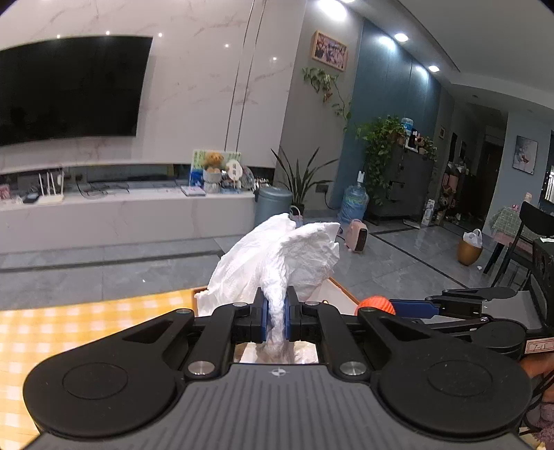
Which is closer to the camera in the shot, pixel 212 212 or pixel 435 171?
pixel 212 212

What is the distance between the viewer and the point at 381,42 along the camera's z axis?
215.3 cm

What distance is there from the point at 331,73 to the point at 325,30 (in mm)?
451

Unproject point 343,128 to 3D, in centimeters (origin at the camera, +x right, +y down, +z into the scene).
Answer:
(65.4, -102.0, 237.8)

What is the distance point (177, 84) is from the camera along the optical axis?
1451 millimetres

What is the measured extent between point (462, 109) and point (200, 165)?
195.58 inches

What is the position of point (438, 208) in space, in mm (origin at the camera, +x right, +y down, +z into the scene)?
(2758, -384, 3816)

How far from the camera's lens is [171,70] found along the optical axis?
1.384m

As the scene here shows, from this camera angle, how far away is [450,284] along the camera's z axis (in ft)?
5.496

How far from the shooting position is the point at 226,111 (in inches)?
68.20

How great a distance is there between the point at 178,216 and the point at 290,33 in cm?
170.8

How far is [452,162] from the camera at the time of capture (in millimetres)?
4052

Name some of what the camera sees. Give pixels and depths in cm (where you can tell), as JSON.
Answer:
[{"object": "orange box", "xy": [341, 294], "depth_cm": 50.8}, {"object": "crumpled white tissue", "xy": [280, 258]}]

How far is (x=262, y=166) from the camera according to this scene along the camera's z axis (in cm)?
209.2

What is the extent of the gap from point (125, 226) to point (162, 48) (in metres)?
1.212

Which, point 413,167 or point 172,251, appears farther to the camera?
point 413,167

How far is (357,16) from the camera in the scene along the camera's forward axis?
1870mm
